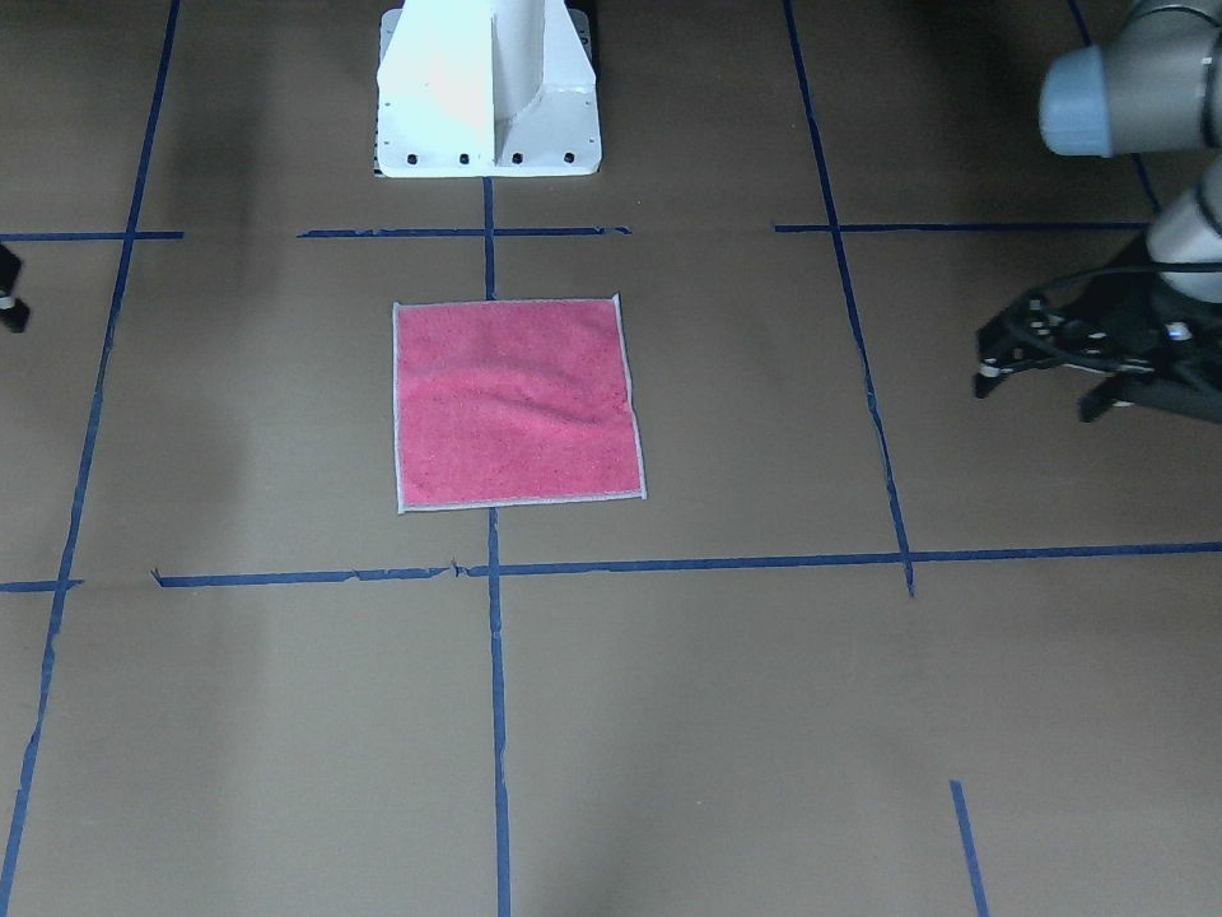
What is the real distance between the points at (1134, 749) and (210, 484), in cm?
89.3
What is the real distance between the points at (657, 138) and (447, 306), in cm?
34.8
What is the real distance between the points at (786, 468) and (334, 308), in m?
0.51
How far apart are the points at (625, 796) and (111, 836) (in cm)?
43.0
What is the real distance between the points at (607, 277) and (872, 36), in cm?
52.9
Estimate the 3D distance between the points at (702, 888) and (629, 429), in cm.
42.5
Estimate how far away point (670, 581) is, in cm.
83.9
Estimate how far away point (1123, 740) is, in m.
0.79
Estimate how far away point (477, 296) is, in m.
0.96
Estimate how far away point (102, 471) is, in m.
0.85
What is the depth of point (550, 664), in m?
0.80
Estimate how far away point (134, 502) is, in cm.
84.6
